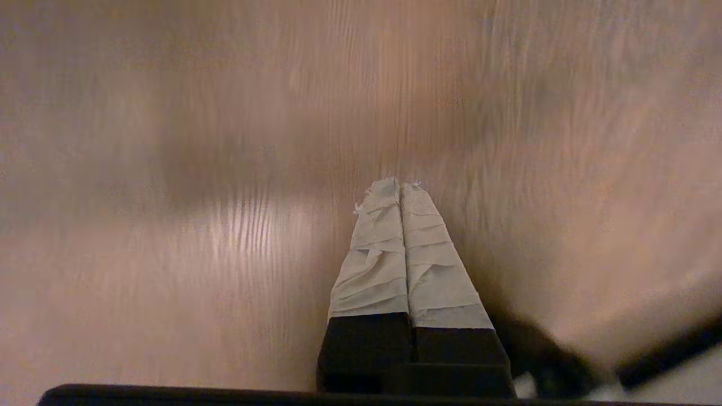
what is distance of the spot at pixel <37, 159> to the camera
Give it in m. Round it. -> 0.33
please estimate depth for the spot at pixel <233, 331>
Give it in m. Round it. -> 0.52
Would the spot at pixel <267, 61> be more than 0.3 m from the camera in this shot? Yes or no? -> Yes.
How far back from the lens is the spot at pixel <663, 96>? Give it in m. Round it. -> 0.66
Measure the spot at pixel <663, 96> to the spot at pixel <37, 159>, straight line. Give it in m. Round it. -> 0.92
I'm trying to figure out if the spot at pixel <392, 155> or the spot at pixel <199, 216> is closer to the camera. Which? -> spot at pixel <199, 216>
